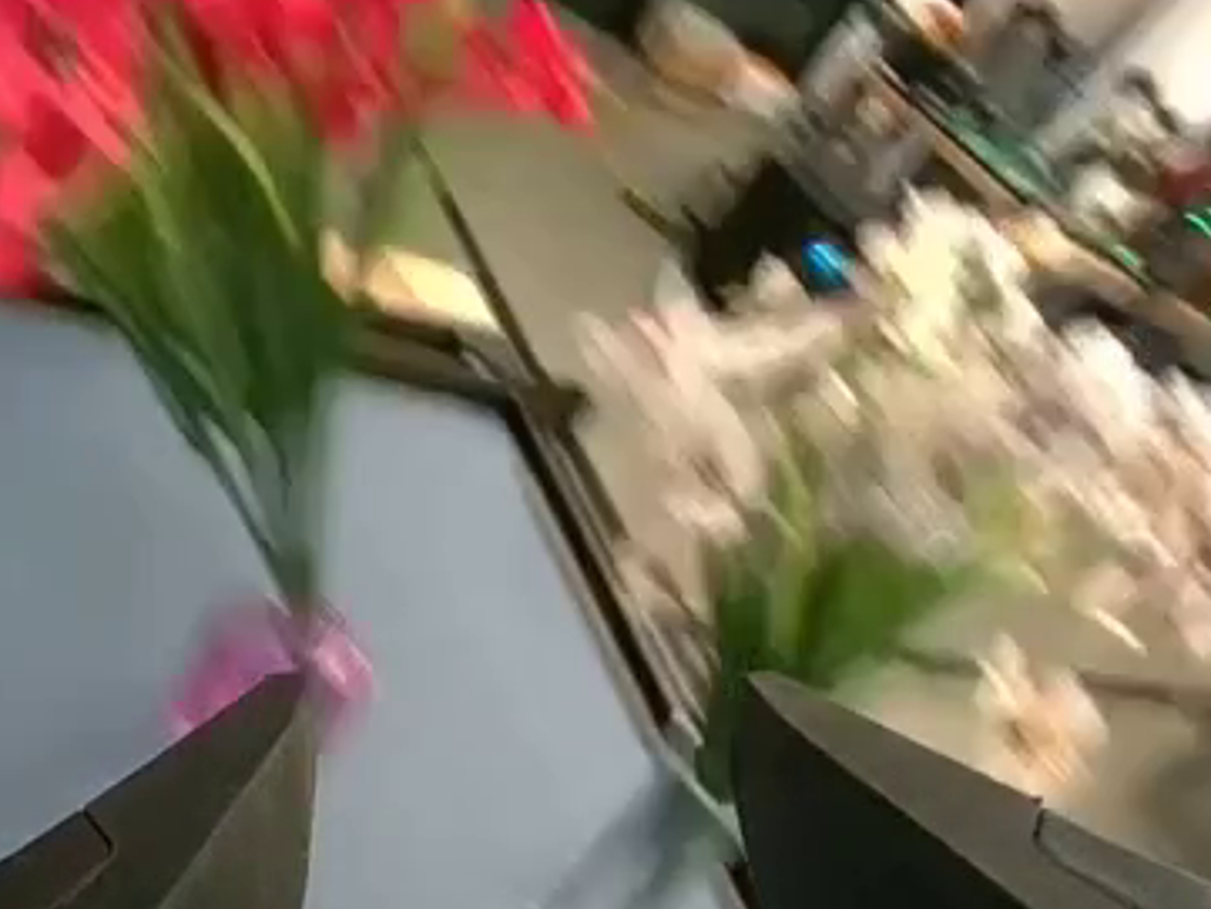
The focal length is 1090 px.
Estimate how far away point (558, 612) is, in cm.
65.8
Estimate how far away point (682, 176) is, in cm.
428.2
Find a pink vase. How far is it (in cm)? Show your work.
Position in the image: (233, 649)
Edge pixels: (190, 671), (367, 664)
Size in the image = sqrt((367 - 190)**2 + (671 - 664)**2) = 177 px
Real size ~ 7.4 cm
Depth = focal length * real size / size in the image = 1090 * 7.4 / 177 = 45.6 cm
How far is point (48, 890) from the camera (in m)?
0.063
